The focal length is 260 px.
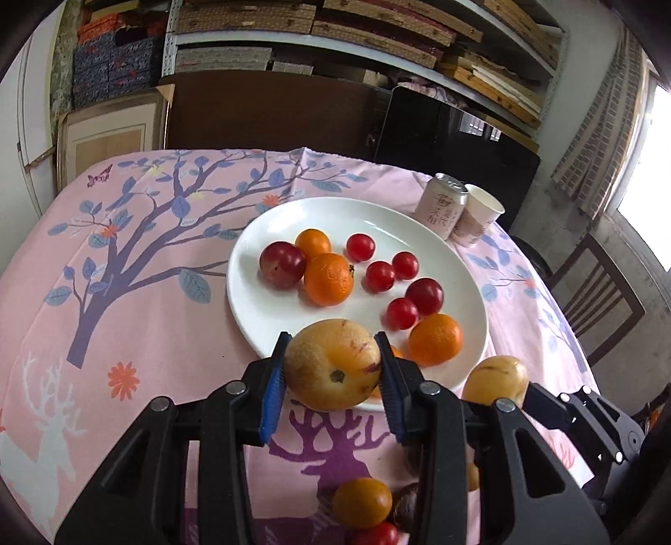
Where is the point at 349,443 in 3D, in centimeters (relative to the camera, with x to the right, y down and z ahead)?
(1.3, 11.9, 15.6)

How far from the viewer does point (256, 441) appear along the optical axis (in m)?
0.063

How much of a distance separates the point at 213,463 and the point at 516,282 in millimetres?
426

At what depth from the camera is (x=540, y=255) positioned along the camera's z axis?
116.2 centimetres

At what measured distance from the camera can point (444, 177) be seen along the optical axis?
32.9 cm

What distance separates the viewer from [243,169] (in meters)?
0.372

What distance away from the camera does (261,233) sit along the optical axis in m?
0.247

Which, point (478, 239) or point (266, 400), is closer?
point (266, 400)

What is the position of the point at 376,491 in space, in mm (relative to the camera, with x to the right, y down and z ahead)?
(26, 126, 110)

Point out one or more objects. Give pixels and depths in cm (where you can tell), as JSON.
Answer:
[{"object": "white plate", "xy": [252, 302], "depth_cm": 20.2}, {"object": "chair", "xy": [596, 310]}, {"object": "orange fruit", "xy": [363, 503]}, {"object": "yellow round fruit", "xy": [334, 369], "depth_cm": 9.2}]

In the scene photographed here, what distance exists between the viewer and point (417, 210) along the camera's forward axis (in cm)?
35.7

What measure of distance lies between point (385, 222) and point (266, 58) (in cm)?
93.8

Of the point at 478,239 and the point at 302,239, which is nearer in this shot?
the point at 302,239

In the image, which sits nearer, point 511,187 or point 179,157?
point 179,157

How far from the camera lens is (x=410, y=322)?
212mm

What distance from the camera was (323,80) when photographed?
0.779 m

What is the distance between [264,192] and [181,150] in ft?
0.779

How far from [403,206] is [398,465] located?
14.58 inches
